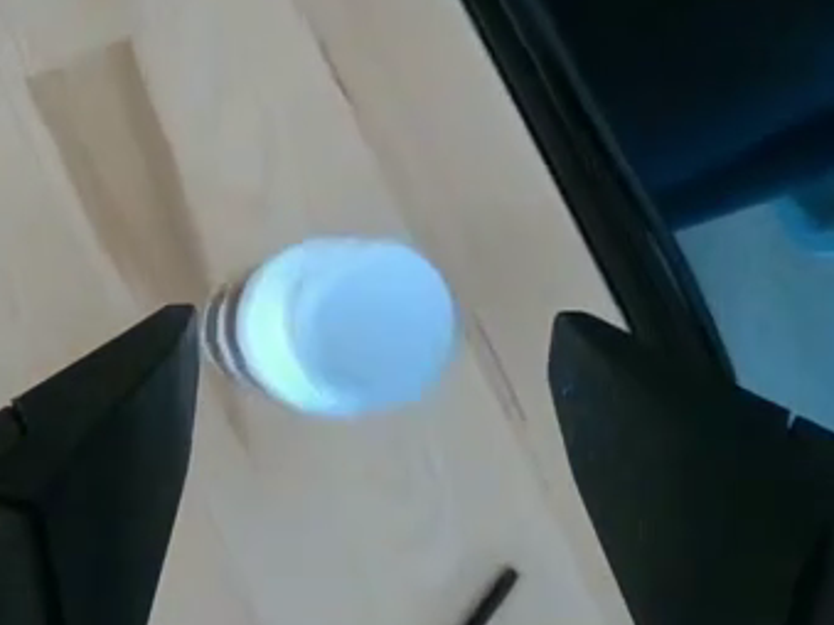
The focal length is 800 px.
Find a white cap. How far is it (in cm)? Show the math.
Pixel: (348, 308)
Edge pixels: (345, 239), (345, 414)
Size in the image = 414 - 239 = 175 px
True size: about 2.9 cm
Distance = focal length * true size / size in the image = 800 * 2.9 / 175 = 13.3 cm
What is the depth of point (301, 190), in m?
0.232
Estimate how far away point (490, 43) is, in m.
0.255
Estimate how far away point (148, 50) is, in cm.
22.8
